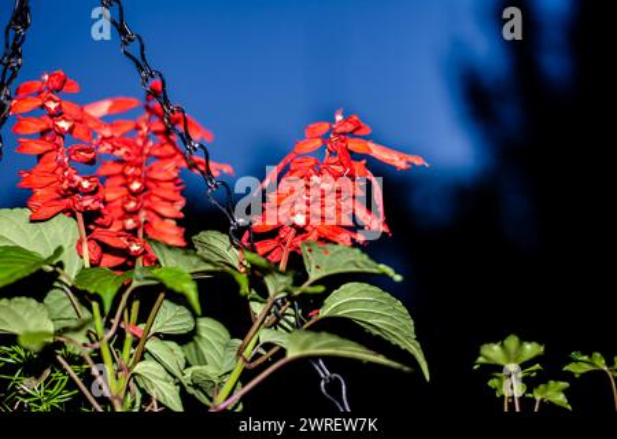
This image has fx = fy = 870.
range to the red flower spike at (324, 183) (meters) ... 0.57
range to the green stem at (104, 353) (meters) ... 0.50
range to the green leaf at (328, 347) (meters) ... 0.45
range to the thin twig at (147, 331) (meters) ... 0.51
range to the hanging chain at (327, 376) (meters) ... 0.51
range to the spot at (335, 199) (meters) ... 0.57
